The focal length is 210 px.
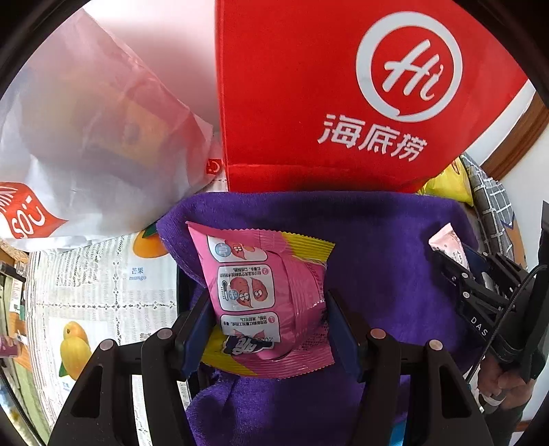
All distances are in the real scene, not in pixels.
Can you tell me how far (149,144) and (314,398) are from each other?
22.2cm

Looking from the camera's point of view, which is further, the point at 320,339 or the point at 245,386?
the point at 245,386

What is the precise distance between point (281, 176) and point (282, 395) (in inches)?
6.90

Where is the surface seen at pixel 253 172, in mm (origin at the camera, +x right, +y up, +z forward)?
(-13, 52, 160)

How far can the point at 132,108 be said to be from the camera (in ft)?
0.29

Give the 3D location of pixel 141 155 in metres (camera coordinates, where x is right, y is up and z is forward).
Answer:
(-0.082, 0.053, 0.109)

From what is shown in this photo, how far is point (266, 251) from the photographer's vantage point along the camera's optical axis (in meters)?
0.10

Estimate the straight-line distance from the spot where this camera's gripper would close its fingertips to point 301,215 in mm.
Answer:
76

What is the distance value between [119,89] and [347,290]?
0.22m

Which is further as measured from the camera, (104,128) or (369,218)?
(369,218)

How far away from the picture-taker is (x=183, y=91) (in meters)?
0.17

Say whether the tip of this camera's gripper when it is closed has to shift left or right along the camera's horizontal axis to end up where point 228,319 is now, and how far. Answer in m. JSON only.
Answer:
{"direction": "left", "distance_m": 0.019}

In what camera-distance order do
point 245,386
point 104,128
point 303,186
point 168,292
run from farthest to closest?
1. point 303,186
2. point 168,292
3. point 245,386
4. point 104,128

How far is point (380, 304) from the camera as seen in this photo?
169 mm

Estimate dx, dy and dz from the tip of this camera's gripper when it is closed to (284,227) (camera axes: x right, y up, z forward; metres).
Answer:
(0.012, 0.044, 0.049)

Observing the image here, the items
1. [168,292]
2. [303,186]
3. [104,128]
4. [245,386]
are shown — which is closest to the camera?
[104,128]

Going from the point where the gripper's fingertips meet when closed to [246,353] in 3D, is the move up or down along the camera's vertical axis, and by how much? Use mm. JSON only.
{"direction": "down", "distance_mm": 22}

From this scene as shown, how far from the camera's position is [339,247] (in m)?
0.18

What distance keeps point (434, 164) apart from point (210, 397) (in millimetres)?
267

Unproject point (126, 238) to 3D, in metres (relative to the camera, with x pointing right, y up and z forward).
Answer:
(-0.136, 0.000, 0.165)

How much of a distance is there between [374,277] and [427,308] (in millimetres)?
81

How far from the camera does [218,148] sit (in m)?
0.21

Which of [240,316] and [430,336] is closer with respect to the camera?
[240,316]

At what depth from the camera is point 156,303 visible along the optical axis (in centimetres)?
14.9

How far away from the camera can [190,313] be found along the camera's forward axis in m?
0.08

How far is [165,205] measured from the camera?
0.16m

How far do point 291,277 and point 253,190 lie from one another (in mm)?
102
